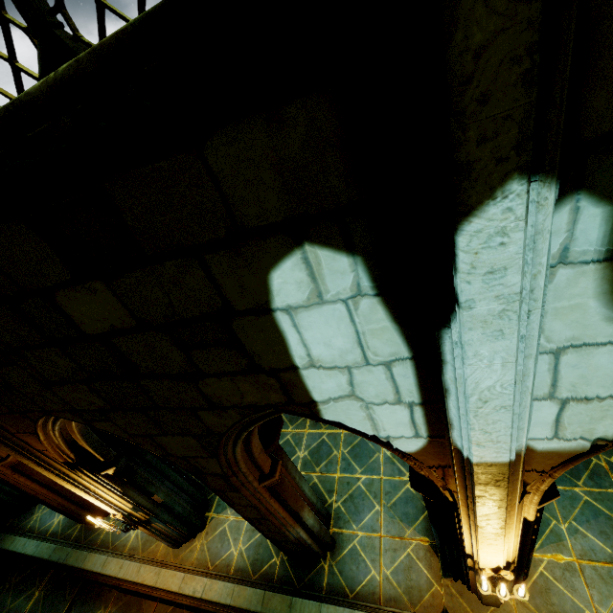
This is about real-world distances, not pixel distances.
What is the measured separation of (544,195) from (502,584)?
3.91 meters

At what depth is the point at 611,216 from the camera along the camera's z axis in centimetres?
115

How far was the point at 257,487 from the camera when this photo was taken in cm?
392

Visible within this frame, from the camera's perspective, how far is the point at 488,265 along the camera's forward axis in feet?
3.98

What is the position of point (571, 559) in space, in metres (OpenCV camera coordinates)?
(3.94, 3.77, 4.56)

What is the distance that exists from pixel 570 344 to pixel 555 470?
154cm

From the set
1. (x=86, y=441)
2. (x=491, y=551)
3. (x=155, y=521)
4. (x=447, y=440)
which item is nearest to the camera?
(x=447, y=440)

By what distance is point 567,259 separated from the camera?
128cm

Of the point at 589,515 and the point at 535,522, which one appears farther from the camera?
the point at 589,515

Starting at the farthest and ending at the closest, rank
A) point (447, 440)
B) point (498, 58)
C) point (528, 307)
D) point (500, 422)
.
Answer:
1. point (447, 440)
2. point (500, 422)
3. point (528, 307)
4. point (498, 58)

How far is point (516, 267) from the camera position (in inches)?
47.1

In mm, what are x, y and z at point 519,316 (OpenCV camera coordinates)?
(930, 44, 1338)

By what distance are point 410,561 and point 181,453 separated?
4447mm

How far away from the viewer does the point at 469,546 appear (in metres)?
3.44

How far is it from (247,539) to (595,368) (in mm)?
6999

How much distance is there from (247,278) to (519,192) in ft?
4.11

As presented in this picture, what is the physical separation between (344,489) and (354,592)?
1593mm

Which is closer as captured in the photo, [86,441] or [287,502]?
[287,502]

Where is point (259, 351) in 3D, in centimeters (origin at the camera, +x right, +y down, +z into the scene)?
(-32, 30, 206)

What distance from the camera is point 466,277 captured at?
1264 millimetres

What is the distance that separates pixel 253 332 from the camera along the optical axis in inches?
77.2

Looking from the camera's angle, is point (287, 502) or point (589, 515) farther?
point (589, 515)

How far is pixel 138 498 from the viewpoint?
18.2 feet
